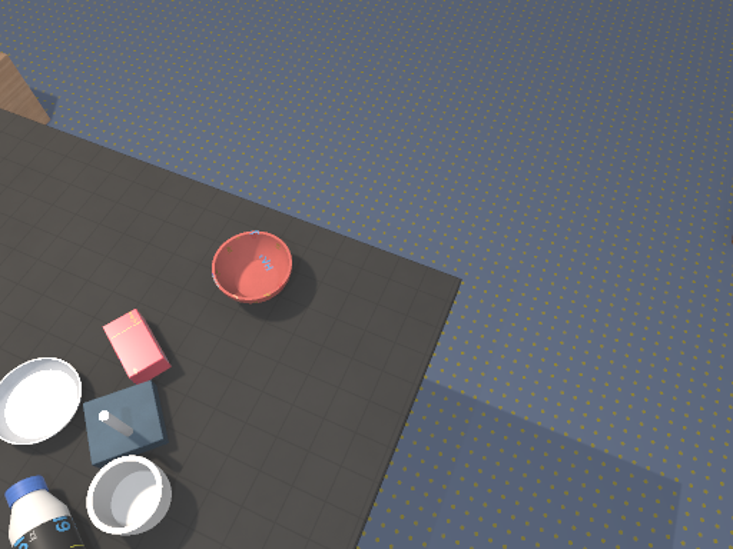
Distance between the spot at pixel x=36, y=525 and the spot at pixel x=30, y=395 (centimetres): 14
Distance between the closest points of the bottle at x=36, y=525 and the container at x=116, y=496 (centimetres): 2
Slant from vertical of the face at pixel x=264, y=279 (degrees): 90
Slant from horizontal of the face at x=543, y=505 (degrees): 0
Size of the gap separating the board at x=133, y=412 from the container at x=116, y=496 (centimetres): 1
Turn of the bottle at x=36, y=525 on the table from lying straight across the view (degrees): 54
